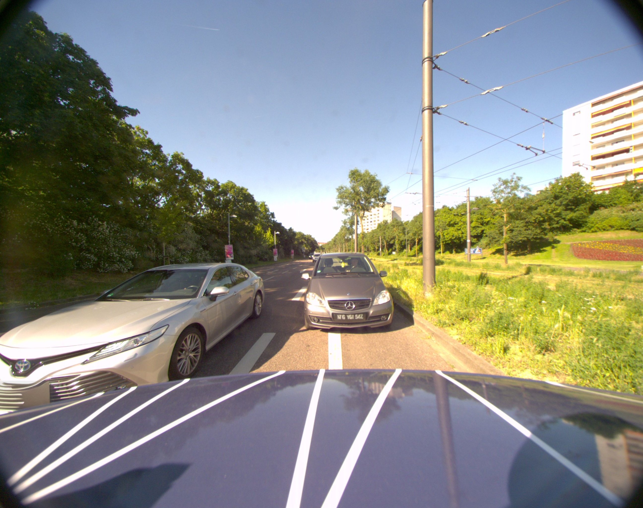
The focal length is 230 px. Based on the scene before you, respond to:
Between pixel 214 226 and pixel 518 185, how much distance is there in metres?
30.0

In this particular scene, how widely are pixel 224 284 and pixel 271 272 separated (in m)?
18.2

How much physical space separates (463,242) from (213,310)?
60841 millimetres

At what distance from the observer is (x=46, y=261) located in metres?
11.8

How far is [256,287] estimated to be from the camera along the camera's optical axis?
5.83 meters

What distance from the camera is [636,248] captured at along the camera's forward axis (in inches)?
1077

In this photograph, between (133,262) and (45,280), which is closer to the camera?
(45,280)

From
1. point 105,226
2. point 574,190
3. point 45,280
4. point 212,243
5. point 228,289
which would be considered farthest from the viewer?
point 574,190

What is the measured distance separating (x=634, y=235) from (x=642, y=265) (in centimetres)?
1312

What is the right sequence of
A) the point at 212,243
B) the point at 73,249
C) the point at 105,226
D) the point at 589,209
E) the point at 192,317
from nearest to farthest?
the point at 192,317, the point at 73,249, the point at 105,226, the point at 212,243, the point at 589,209

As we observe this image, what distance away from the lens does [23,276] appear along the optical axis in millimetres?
10770

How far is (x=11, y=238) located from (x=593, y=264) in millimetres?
47533

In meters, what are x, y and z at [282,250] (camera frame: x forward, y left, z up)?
(68.33, 12.09, 1.72)

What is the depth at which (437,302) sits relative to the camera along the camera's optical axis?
19.0 ft

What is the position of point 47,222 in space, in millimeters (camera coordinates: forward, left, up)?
(13200, 16079, 1978)

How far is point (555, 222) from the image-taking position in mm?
36369

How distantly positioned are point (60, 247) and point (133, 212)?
664 centimetres

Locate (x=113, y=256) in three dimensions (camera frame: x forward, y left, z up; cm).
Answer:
(1431, 1325, 0)

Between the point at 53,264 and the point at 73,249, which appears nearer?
the point at 53,264

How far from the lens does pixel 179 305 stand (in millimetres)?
3382

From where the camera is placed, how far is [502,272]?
1577 cm

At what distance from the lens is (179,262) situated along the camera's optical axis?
19.8 meters

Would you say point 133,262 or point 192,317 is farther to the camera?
point 133,262
